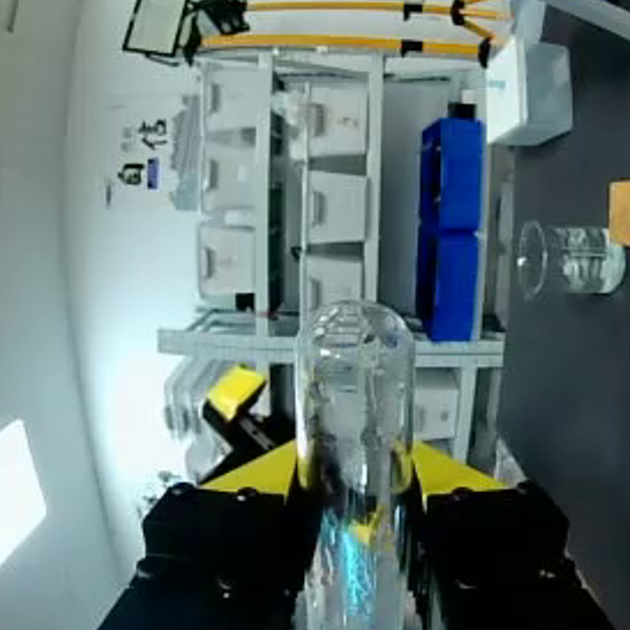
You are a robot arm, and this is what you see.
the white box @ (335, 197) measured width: 0.21 m
